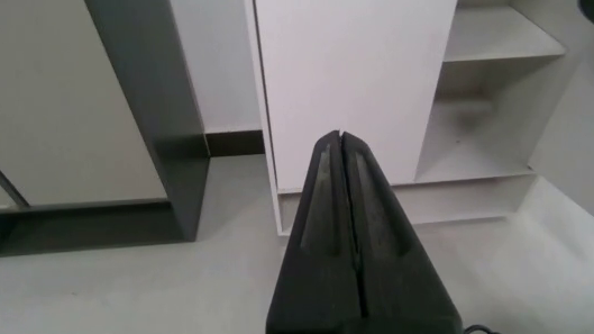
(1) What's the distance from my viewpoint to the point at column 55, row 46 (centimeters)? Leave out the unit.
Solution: 44.6
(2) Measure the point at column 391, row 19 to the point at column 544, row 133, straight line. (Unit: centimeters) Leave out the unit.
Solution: 35.9
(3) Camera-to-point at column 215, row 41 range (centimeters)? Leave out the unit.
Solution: 72.5
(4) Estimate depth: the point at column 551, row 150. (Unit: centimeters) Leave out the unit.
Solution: 59.8
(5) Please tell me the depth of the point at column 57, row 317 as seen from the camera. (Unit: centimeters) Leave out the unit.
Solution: 64.5
